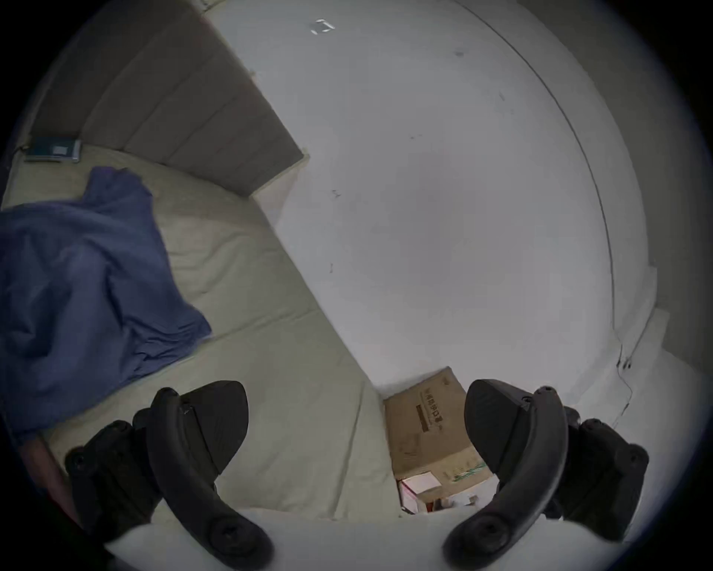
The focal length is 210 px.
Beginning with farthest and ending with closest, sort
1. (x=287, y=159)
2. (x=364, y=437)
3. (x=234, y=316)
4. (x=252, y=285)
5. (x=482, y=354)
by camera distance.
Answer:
(x=482, y=354) > (x=287, y=159) > (x=364, y=437) > (x=252, y=285) > (x=234, y=316)

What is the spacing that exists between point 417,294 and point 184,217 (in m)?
1.086

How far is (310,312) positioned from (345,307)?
0.903 feet

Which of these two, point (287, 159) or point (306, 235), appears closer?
point (287, 159)

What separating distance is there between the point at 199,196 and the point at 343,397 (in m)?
0.861

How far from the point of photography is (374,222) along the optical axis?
1062 mm

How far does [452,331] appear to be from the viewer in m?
1.176

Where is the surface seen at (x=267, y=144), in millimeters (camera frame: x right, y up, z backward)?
(-346, 547, -650)

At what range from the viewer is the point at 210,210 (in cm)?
51.1

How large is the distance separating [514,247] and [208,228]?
150.0 cm

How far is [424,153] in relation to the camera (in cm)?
97.6

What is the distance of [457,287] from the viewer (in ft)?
3.684

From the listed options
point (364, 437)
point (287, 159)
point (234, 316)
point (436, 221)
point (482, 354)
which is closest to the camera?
point (234, 316)

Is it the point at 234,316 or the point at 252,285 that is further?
the point at 252,285

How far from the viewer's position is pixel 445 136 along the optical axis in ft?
3.104

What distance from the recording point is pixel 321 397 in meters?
0.606

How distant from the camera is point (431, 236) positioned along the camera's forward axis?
107.1 centimetres

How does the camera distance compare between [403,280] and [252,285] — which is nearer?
[252,285]

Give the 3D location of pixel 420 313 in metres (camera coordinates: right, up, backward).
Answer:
(0.360, -0.153, -1.157)

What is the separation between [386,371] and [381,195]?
1.022m

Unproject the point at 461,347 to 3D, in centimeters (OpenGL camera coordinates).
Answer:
(66.3, -38.7, -119.8)

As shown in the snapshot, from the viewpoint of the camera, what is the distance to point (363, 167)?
1001 mm

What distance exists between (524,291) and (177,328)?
1.632 metres
